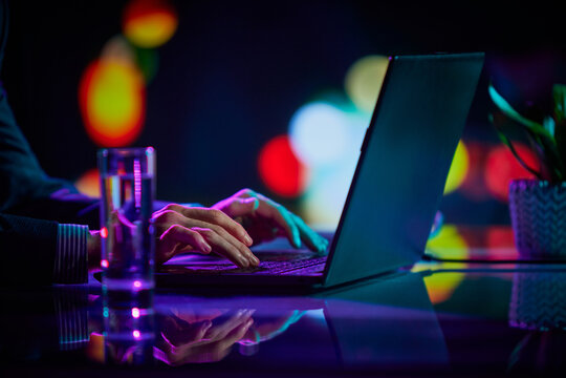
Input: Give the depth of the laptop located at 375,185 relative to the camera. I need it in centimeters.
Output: 96.4 cm, roughly.
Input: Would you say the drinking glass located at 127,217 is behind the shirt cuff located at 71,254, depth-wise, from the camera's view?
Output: no
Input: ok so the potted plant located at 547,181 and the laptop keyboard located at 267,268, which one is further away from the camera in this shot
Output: The potted plant is farther.
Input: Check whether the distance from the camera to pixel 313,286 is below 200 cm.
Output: yes
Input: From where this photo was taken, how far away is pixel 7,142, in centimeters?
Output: It's roughly 173.5 cm from the lens.
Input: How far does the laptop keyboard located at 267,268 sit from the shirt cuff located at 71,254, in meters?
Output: Close to 0.229 m.
